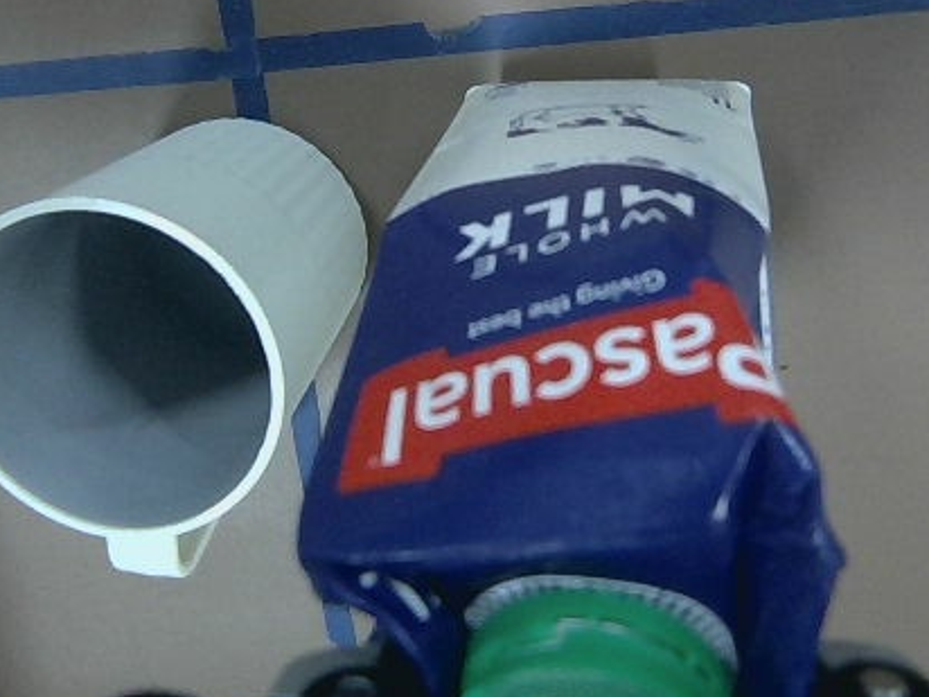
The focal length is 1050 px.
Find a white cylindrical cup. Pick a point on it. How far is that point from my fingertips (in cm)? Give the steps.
Where the fingertips would meet: pixel (566, 594), depth ≈ 16.0 cm
White cylindrical cup: pixel (131, 328), depth ≈ 30.3 cm
Forward = object depth - fingertip depth = 30.3 - 16.0 = 14.3 cm
Right of the fingertips ≈ -11.5 cm
Down from the fingertips ≈ -2.5 cm
Distance = √(forward² + right² + down²) = √(14.3² + (-11.5)² + (-2.5)²) = 18.5 cm
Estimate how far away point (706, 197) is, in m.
0.161
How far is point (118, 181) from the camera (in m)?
0.240
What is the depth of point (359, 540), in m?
0.114
